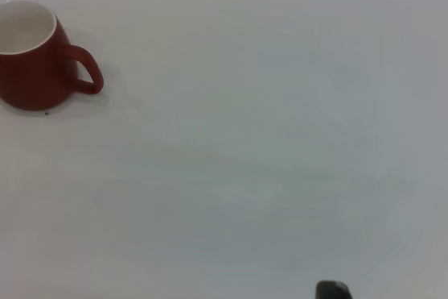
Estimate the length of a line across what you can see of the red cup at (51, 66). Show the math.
Real size ≈ 10.4 cm
Edge pixels: (51, 11), (51, 106)
Size in pixels = 106 − 11 = 95 px
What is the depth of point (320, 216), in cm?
52.4
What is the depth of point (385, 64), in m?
0.637
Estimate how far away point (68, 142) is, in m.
0.541
